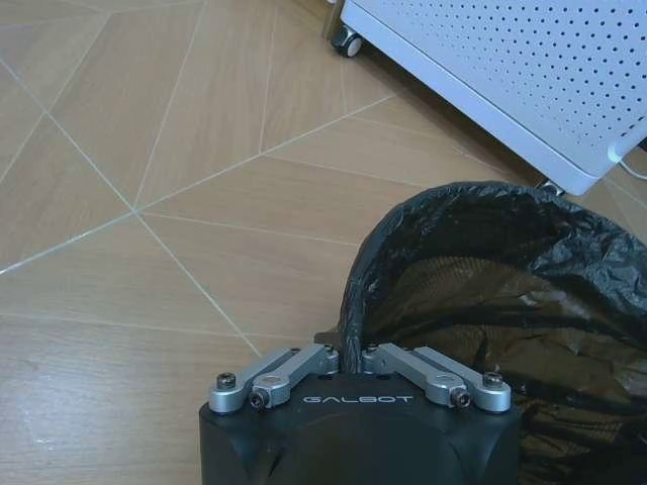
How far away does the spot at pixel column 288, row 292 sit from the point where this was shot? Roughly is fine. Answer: 47 centimeters
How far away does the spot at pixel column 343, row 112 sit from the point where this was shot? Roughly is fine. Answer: 71 centimeters
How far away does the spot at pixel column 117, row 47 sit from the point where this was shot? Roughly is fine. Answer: 65 centimeters
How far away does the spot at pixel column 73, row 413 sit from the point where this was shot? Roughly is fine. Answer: 34 centimeters
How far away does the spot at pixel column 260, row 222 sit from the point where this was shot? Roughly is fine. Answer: 52 centimeters
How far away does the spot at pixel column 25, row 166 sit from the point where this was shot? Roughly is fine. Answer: 47 centimeters
